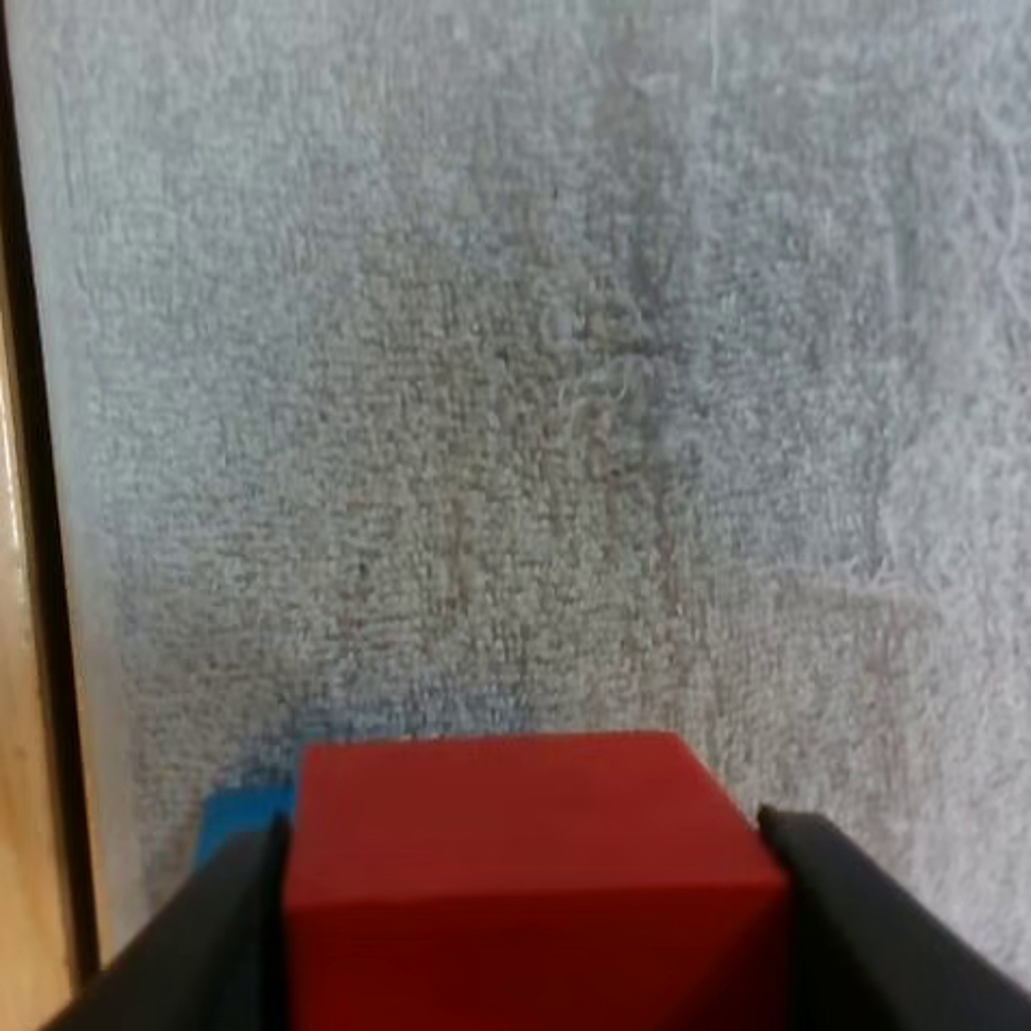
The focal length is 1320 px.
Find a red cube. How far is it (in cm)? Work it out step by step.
Position in the image: (516, 886)
Edge pixels: (286, 885), (787, 885)
Size in pixels = 787 - 286 = 501 px
Real size ≈ 3.5 cm
Distance from the camera = focal length * real size / size in pixels = 1320 * 3.5 / 501 = 9.2 cm
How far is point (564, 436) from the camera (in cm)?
23.2
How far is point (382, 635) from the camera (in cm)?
23.2
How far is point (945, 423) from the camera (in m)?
0.238
